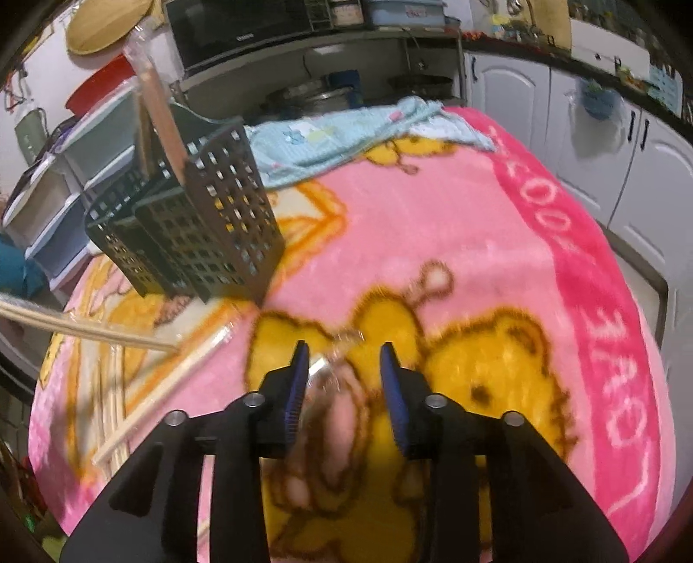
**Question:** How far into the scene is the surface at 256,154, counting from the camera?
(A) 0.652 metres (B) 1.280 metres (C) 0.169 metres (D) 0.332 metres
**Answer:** D

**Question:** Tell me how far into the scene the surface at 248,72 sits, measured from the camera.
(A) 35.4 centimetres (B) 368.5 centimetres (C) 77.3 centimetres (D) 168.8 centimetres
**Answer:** C

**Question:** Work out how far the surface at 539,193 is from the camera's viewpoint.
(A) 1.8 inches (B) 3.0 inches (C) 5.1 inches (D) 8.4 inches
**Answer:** D

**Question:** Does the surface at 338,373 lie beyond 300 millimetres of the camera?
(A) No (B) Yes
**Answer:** A

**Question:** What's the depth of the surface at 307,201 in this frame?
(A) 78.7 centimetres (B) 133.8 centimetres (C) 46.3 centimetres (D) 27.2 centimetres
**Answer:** D

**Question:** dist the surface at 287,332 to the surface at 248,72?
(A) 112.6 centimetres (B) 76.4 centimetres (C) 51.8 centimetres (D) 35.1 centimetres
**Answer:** A

